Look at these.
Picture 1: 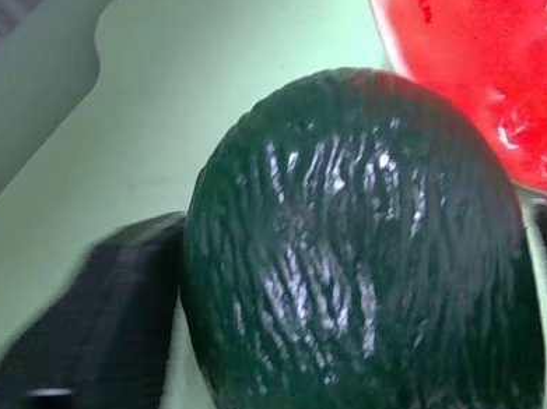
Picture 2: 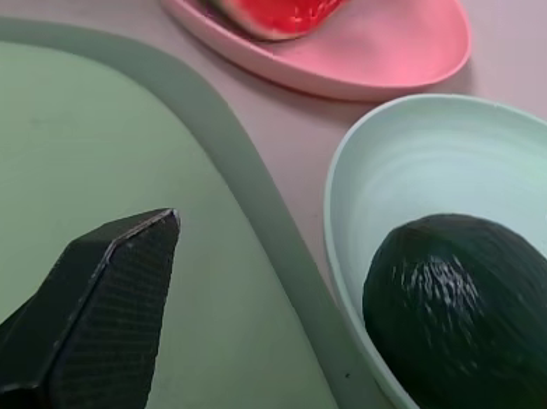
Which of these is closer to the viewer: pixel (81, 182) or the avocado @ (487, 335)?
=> avocado @ (487, 335)
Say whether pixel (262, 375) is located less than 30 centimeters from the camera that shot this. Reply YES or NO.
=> YES
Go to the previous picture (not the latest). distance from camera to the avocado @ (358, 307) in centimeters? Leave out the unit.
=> 6.8
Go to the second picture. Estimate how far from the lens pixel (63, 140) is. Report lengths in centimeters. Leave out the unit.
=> 18.8
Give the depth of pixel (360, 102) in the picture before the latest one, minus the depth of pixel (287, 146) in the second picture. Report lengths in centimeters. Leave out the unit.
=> -14.2
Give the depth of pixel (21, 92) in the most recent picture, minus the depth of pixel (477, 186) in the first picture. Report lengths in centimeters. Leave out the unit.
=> 12.2
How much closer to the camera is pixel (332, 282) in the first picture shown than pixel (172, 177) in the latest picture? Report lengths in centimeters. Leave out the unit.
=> 12.2
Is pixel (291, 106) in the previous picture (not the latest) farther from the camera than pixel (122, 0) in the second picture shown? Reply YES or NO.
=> NO
